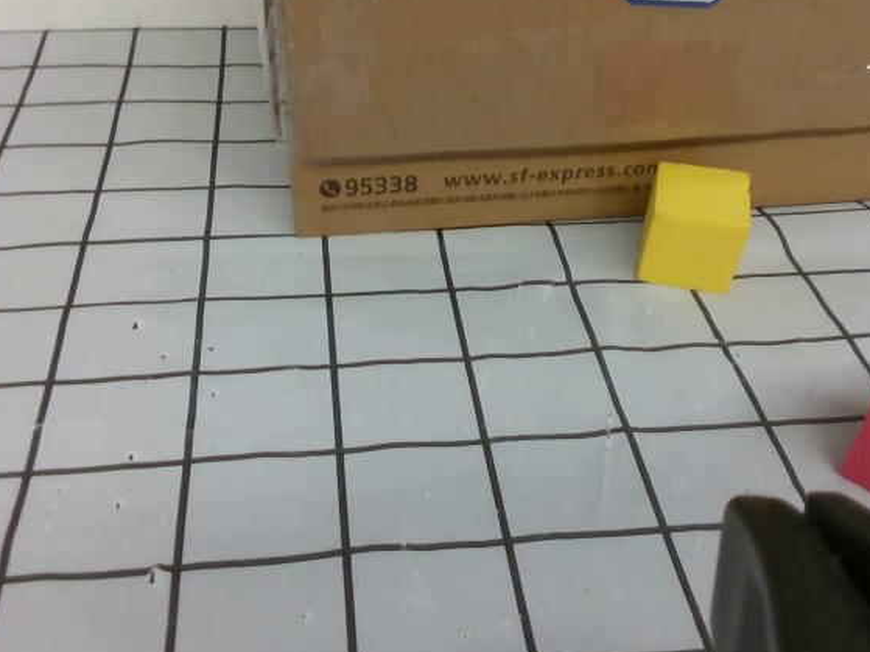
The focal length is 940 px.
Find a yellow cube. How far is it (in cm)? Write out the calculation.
Pixel: (694, 224)
Endpoints: (688, 288), (705, 168)
Span in pixels = √((705 - 688)² + (288 - 168)²) = 121 px
Real span ≈ 4.8 cm
Distance = focal length × real span / span in pixels = 940 × 4.8 / 121 = 37.3 cm
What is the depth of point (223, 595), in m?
0.264
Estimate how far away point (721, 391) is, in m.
0.332
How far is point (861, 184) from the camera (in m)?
0.418
